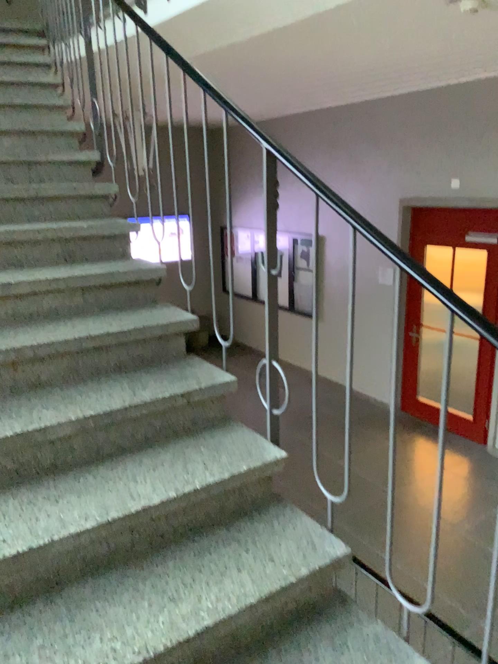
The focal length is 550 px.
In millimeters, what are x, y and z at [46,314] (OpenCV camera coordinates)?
(-773, -42, 2125)

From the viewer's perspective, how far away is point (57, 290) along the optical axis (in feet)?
7.07

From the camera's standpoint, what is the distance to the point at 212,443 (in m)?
1.81

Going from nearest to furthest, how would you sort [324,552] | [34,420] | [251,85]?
[324,552]
[34,420]
[251,85]

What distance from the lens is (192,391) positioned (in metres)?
1.81

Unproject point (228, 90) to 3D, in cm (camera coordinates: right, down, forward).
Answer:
(-16, -188, 445)

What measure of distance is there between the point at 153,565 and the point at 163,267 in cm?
119

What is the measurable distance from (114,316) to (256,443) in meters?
0.78

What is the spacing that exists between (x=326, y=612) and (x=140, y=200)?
183cm

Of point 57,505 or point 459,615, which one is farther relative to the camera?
point 459,615

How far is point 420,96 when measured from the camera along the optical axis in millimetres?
4836

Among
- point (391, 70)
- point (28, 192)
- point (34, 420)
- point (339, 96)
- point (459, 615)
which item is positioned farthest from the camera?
point (339, 96)

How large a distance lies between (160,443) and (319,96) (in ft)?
13.0

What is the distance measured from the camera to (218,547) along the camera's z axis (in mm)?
1552

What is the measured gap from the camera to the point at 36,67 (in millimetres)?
3641

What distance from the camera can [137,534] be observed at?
4.84 feet

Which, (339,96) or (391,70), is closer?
(391,70)

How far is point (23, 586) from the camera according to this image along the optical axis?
1311mm

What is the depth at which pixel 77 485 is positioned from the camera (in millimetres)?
1574

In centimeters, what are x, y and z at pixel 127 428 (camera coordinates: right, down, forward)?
(-38, 32, 172)

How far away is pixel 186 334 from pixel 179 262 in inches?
12.5

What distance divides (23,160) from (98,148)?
1.30 ft
